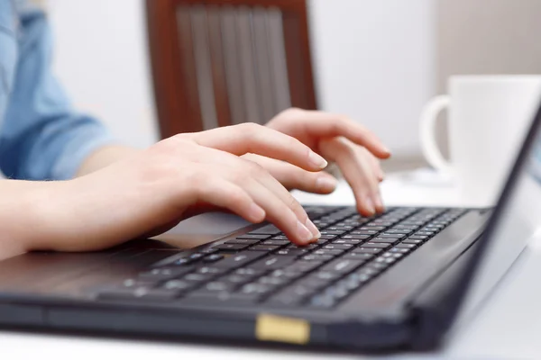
[request] Give me the depth of the spot at pixel 125,242. Reply in plain English.
[reply] Around 24 inches.
[request] Give me the range from the camera to the spot at pixel 481,49. Reply in plain English.
[reply] 52 inches, roughly.
[request] What is the depth value of the mug handle at 430,133? Reply in plain English.
[reply] About 41 inches.
[request] Tell me how far into the scene the spot at pixel 21,83 sits, measured from the camera. Reply in plain English.
[reply] 44 inches from the camera.
[request] distance from camera to the laptop keyboard at 288,261? Reply in plain English.
[reply] The depth is 21 inches.
[request] How far from the camera would you say the keyboard key at 139,294 is? Reply in plain English.
[reply] Around 19 inches.
[request] From where this photo was taken, how far away is the spot at pixel 251,206? Reply in plain English.
[reply] Depth: 23 inches.
